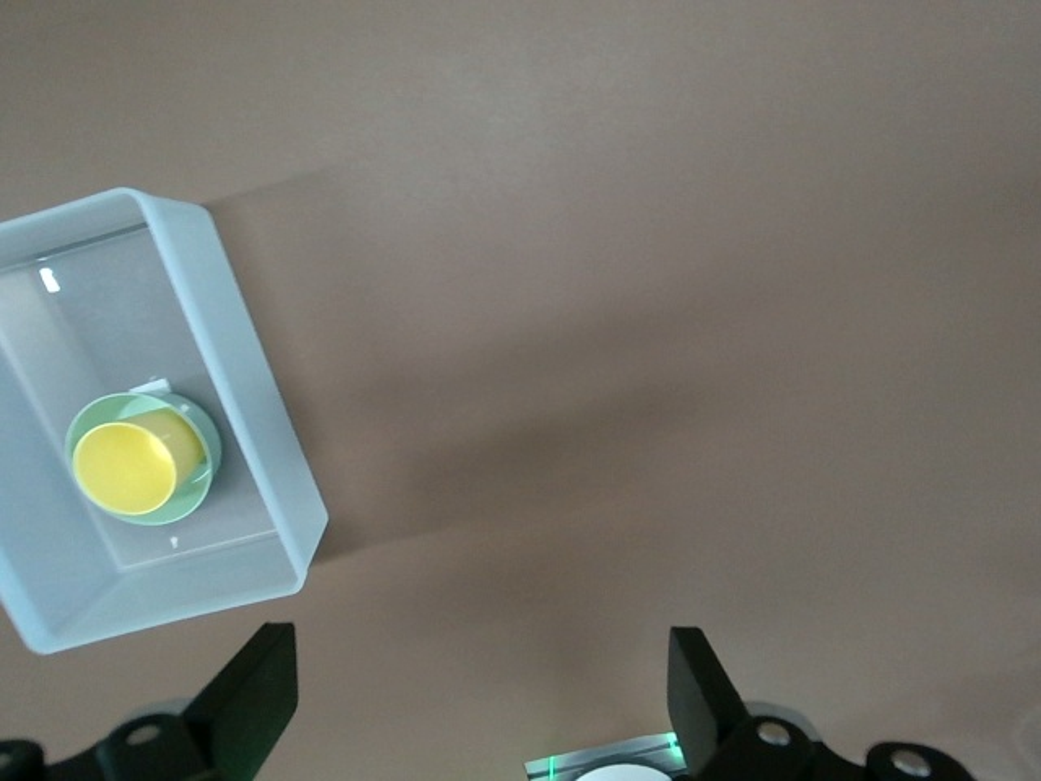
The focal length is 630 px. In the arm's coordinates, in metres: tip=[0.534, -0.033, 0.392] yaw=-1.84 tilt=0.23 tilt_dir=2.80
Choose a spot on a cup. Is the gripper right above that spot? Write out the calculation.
Cup: pixel (127, 464)
Spot straight below the gripper: (521, 325)
Gap right in the image ≈ -0.303 m
Gap up in the image ≈ -0.084 m
Image right, in the arm's axes = (cos(yaw), sin(yaw)) = (cos(-1.84), sin(-1.84)) = (-0.266, -0.964)
Image up, in the arm's axes = (-sin(yaw), cos(yaw)) = (0.964, -0.266)
Move = gap right · image right + gap up · image up = -0.303 · (-0.266, -0.964) + (-0.084) · (0.964, -0.266) = (0.000, 0.314) m
Goal = tip + move = (0.534, -0.033) + (0.000, 0.314) = (0.534, 0.281) m
Distance to move = √(0.000² + 0.314²) = 0.314 m
Lined up (within 0.02 m)? 0.314 ≥ 0.02, so no
